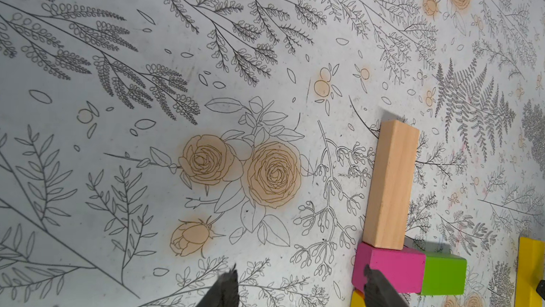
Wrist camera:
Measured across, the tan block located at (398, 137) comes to 0.032 m.
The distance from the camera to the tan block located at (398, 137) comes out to 0.180 m.
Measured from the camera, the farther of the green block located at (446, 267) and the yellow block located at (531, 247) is the yellow block.
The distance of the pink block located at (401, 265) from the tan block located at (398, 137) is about 0.088 m.
